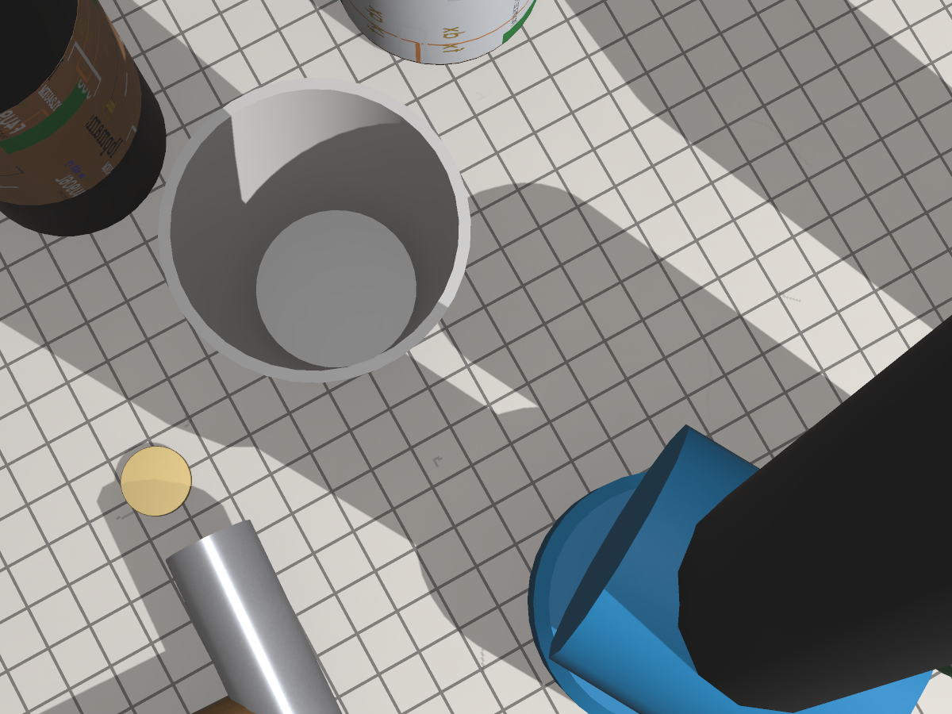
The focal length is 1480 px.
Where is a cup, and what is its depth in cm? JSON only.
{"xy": [314, 230], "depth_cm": 45.4}
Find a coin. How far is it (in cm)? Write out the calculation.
Location: (155, 481)
Edge pixels: (120, 481), (191, 481)
Size in pixels = 191 - 120 = 71 px
Real size ≈ 2.1 cm
Depth = focal length · real size / size in pixels = 1480 · 2.1 / 71 = 43.8 cm
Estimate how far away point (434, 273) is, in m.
0.413
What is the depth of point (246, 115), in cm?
37.9
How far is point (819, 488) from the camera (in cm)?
21.3
